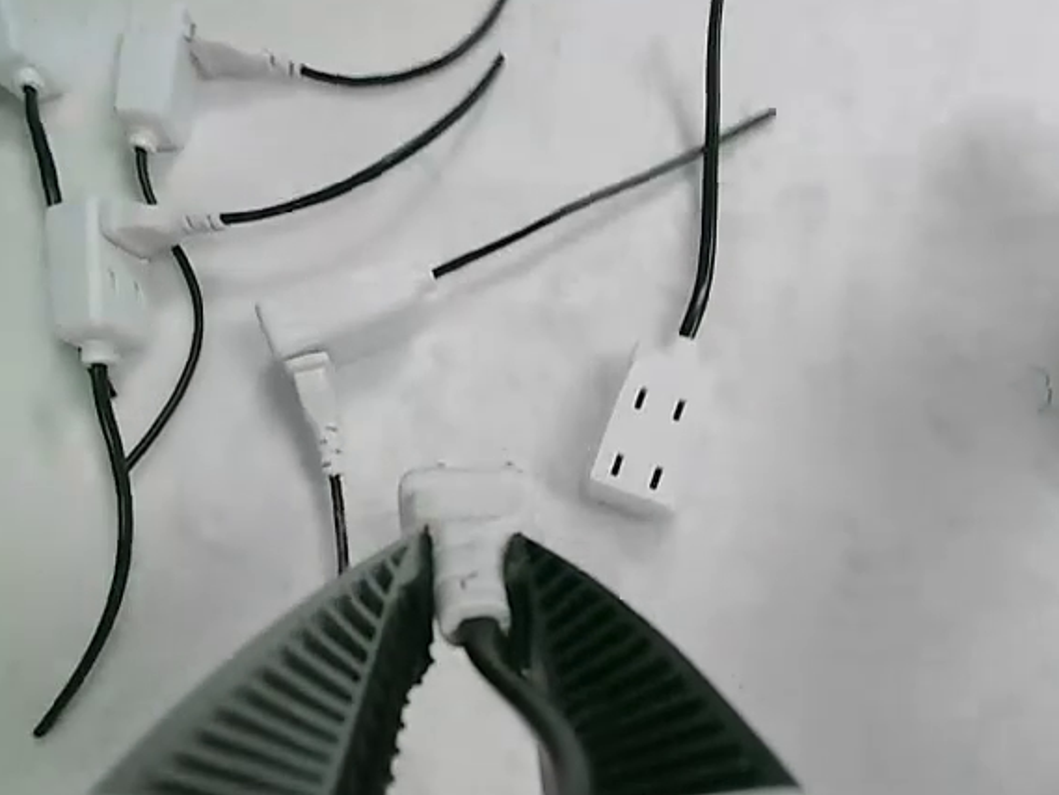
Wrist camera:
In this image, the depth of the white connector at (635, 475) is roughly 25 centimeters.
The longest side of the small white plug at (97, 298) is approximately 5 centimeters.
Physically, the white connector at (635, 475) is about 5 centimeters in length.
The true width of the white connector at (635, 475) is 2 centimeters.
